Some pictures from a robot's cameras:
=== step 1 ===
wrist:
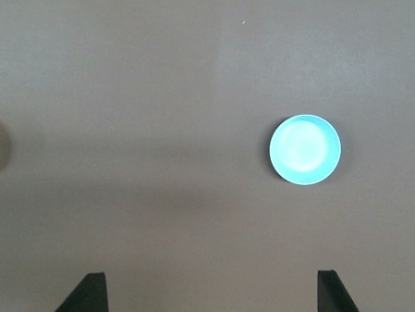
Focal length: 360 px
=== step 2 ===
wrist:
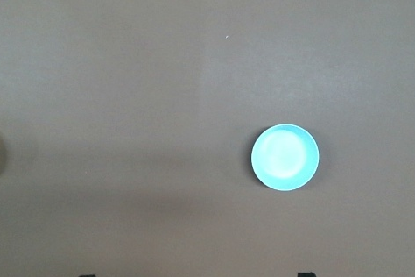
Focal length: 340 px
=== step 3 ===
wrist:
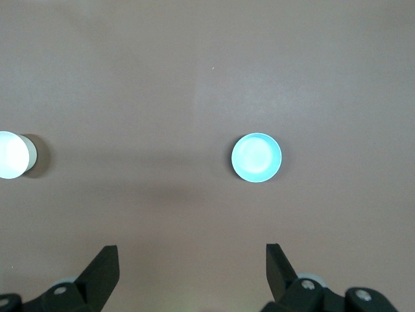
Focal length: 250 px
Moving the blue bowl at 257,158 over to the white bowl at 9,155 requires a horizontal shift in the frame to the left.
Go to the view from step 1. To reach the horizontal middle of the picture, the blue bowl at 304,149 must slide left.
